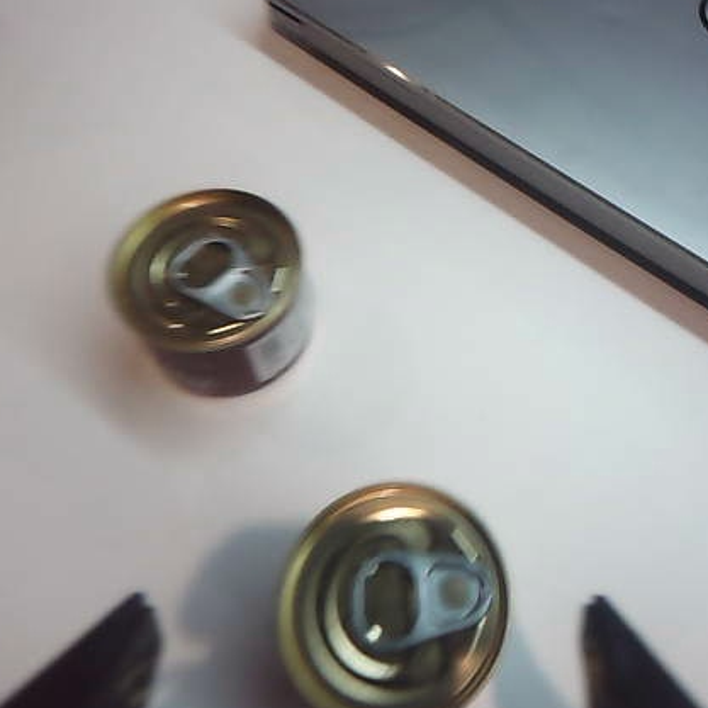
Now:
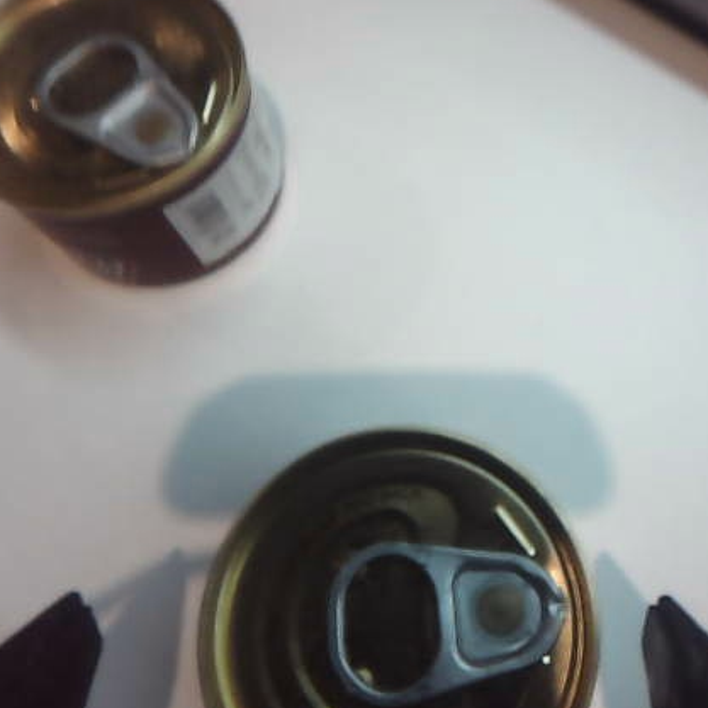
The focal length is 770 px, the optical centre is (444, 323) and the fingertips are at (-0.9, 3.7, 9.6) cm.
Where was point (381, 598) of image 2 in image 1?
[384, 587]
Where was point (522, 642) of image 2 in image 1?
[467, 612]
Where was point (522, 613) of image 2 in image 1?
[467, 595]
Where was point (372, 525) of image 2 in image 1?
[379, 543]
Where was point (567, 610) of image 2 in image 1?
[495, 592]
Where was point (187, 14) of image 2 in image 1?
[266, 224]
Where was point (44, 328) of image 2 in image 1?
[146, 425]
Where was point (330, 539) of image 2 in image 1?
[355, 549]
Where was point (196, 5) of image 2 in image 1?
[271, 219]
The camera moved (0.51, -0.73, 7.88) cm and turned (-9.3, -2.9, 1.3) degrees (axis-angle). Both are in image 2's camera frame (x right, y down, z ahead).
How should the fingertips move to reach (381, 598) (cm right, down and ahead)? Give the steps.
In image 1: (384, 587)
Lens distortion: small
With the camera's turn undone = (384, 587) rotated by (9.3, 2.9, -1.3) degrees = (429, 454)
Parallax in y = 454 - 598 = -144 px
Pixels from centre = 454 - 323 = 131 px
Depth = (focal length · move down - pixels from centre · move ahead) / parallax = (770 · (-0.73) - 131 · 7.88) / (-144) = (-562.1 - 1032.28) / (-144) = -1594.38 / (-144) = 11.1 cm
Right of the camera = (x - centre x) · depth / focal length = (381 - 444) · 11.1 / 770 = -0.9 cm
Down from the camera = (y - centre y) · depth / focal length = (598 - 323) · 11.1 / 770 = 4.0 cm
Offset = (right, down, depth) - fingertips = (-0.9, 4.0, 11.1) - (-0.9, 3.7, 9.6) = (0.0, 0.3, 1.5) cm
Is that point where the fingertips would close? maybe
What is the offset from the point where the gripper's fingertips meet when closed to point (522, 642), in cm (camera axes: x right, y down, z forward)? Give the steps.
In image 1: (467, 612)
Lens distortion: small
With the camera's turn undone = (467, 612) rotated by (9.3, 2.9, -1.3) degrees = (509, 476)
Parallax in y = 476 - 642 = -166 px
Pixels from centre = 476 - 323 = 153 px
Depth = (focal length · move down - pixels from centre · move ahead) / parallax = (770 · (-0.73) - 153 · 7.88) / (-166) = (-562.1 - 1205.64) / (-166) = -1767.74 / (-166) = 10.6 cm
Right of the camera = (x - centre x) · depth / focal length = (522 - 444) · 10.6 / 770 = 1.1 cm
Down from the camera = (y - centre y) · depth / focal length = (642 - 323) · 10.6 / 770 = 4.4 cm
Offset = (right, down, depth) - fingertips = (1.1, 4.4, 10.6) - (-0.9, 3.7, 9.6) = (2.0, 0.7, 1.0) cm
Is that point where the fingertips would close? maybe
